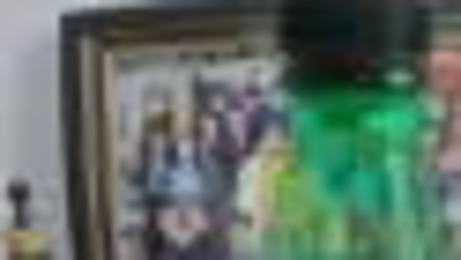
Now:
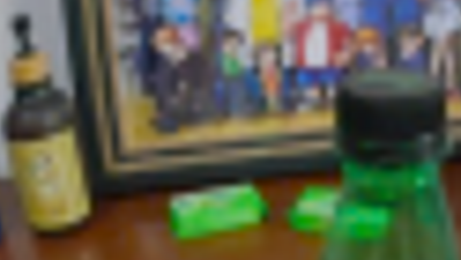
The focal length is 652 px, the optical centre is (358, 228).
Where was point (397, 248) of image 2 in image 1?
moved
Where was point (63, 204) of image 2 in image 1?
out of view
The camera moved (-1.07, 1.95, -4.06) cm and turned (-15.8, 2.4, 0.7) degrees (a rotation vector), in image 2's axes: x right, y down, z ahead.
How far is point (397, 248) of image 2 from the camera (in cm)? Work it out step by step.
Same point in image 1: it moved, so can't triangulate
Estimated depth ≈ 18.2 cm
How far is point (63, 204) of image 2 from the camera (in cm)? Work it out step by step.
Same point in image 1: out of view, so can't triangulate
Estimated depth ≈ 55.5 cm
